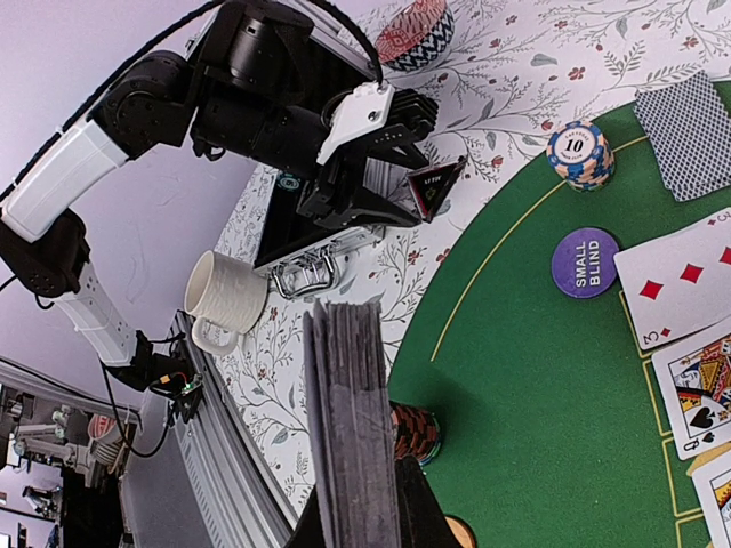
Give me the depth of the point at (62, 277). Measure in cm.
~33.8 centimetres
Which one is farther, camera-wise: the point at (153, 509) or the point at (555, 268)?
the point at (153, 509)
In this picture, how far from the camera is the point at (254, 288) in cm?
~49.2 centimetres
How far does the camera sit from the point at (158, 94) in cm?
~23.2 centimetres
